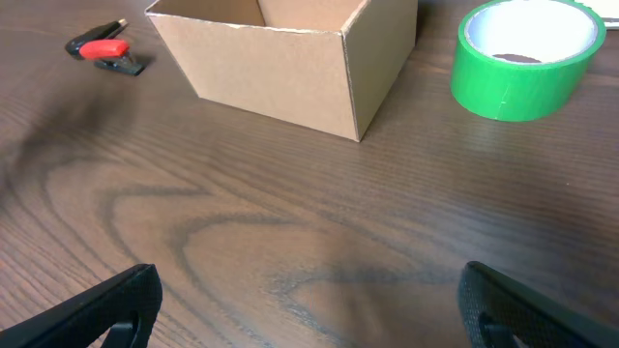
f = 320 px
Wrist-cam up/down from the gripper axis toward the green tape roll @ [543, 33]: up
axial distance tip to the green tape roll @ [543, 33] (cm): 20
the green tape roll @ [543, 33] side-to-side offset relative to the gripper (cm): 19 right
